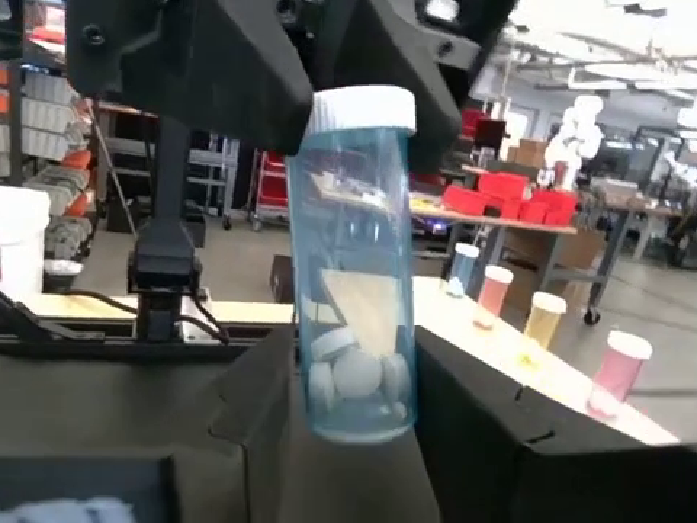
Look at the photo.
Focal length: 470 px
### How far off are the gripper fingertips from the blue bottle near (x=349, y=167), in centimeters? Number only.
4.6

